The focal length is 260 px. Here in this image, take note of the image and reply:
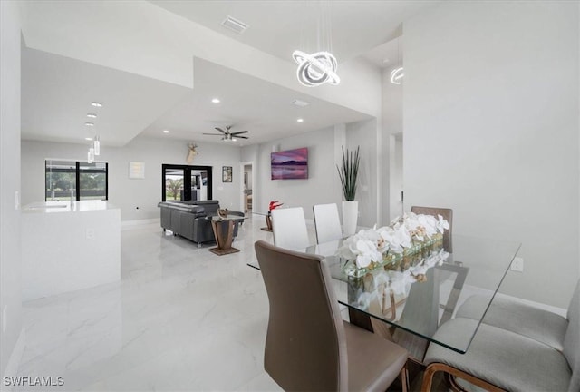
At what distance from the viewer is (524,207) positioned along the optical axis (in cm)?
251

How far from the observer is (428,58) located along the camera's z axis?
3.16m

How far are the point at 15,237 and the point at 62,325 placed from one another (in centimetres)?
99

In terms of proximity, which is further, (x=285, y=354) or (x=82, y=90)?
(x=82, y=90)

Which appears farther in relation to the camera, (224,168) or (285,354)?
(224,168)

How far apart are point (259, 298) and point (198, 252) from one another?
7.50ft

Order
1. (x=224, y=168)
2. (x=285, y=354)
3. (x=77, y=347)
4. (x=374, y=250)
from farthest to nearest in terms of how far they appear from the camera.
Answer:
(x=224, y=168)
(x=77, y=347)
(x=374, y=250)
(x=285, y=354)

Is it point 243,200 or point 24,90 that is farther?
point 243,200

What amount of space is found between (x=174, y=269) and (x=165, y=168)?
5648 millimetres

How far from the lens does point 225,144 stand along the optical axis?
379 inches

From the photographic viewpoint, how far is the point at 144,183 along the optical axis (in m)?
8.01

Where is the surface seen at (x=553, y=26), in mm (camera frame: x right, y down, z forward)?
(2376, -1525, 2346)

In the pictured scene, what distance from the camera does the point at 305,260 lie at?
81 cm

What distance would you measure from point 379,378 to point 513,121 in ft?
9.14

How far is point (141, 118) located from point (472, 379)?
17.3 feet

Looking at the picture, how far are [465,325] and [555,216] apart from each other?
1.97 metres

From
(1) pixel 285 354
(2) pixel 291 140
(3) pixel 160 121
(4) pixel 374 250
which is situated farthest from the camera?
(2) pixel 291 140

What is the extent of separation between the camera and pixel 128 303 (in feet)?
8.75

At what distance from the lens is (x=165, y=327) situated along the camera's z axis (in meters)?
2.21

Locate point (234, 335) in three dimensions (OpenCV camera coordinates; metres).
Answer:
(-0.45, 1.12, 2.10)

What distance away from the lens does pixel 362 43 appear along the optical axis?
3709mm

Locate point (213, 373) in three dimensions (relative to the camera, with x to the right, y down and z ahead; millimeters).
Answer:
(-495, 1144, 1679)

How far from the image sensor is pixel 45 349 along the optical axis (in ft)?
6.27
